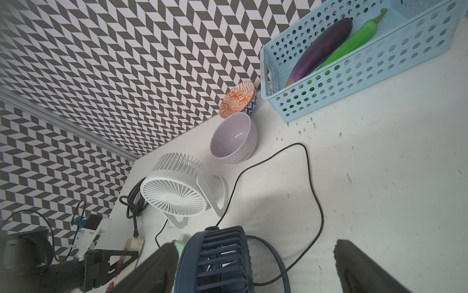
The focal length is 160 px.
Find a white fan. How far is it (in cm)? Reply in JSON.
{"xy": [174, 188], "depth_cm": 29.7}
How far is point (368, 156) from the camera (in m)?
0.242
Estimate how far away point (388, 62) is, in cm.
25.8
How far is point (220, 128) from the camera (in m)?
0.400
